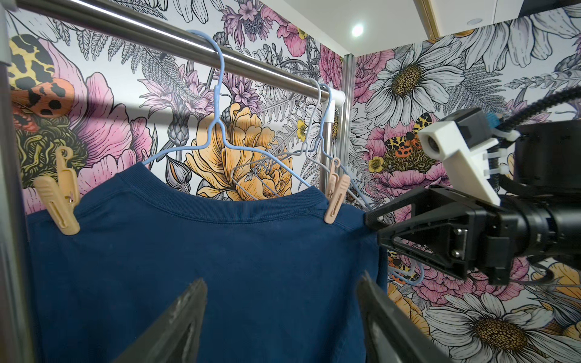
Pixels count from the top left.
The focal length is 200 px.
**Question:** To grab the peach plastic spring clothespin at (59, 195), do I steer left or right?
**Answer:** left

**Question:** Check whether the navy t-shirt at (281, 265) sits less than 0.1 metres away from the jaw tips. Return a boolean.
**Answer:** false

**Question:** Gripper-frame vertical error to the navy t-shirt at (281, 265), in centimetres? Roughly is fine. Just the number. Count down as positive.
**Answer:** 10

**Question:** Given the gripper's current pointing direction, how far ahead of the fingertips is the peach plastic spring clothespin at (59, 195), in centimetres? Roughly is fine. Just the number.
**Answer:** 9

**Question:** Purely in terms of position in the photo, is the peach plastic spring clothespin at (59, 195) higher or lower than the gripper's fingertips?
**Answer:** higher

